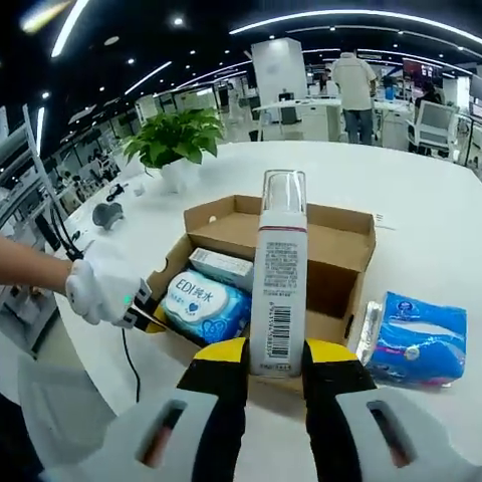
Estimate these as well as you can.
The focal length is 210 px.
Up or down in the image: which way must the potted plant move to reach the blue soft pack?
down
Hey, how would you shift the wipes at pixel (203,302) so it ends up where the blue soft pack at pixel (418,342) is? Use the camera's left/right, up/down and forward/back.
right 25.6 centimeters, down 3.1 centimeters and back 9.6 centimeters
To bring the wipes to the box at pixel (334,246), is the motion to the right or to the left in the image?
right
